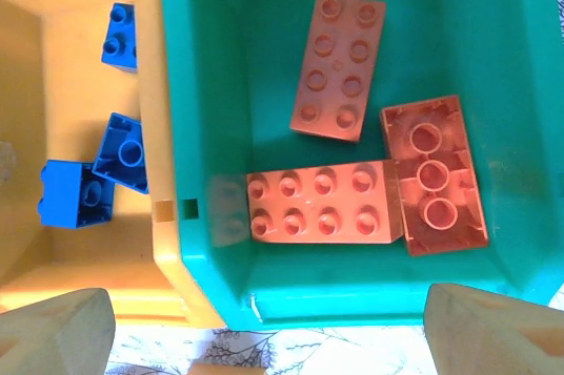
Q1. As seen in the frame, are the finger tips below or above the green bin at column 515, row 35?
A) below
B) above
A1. A

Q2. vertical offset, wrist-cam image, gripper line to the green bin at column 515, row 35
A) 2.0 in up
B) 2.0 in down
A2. A

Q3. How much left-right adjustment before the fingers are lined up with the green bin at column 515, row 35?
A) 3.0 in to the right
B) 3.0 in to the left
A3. A

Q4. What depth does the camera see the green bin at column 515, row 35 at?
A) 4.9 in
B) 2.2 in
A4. A

